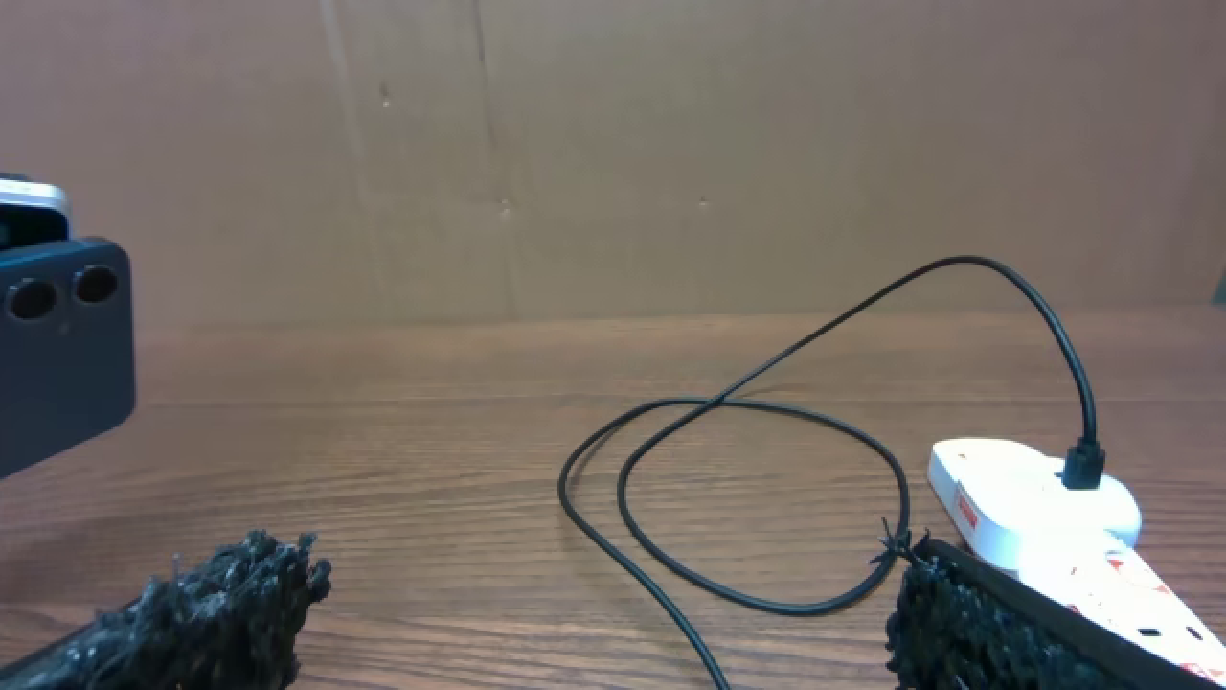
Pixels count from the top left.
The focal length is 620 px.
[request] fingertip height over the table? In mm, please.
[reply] 185
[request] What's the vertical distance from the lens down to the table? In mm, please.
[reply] 258
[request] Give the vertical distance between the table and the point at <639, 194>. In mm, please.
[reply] 125
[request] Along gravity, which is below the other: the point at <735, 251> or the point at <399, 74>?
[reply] point at <735, 251>
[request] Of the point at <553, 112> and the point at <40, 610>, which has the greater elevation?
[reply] point at <553, 112>
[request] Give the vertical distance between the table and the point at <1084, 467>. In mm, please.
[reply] 52
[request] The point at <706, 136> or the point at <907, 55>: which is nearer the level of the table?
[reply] point at <706, 136>
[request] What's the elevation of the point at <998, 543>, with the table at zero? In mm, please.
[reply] 38
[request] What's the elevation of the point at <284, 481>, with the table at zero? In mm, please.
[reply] 0
